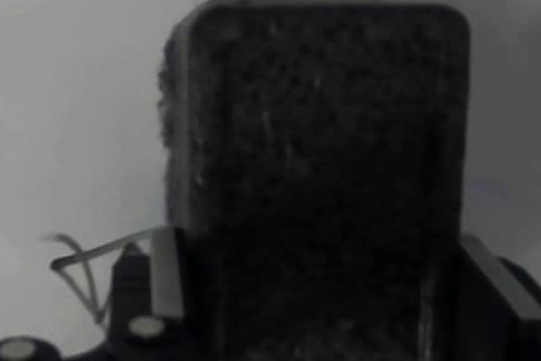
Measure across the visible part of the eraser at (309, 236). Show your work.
True size ≈ 4.9 cm
Edges: (186, 236), (455, 238)
Apparent size = √((455 - 186)² + (238 - 236)²) = 269 px
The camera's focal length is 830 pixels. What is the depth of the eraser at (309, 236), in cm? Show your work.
Depth = focal length × true size / apparent size = 830 × 4.9 / 269 = 15.1 cm
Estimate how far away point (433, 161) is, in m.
0.148
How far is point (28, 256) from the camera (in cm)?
20.2
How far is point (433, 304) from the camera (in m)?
0.152
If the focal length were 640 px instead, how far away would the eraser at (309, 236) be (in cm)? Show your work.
Depth = focal length × true size / apparent size = 640 × 4.9 / 269 = 11.7 cm
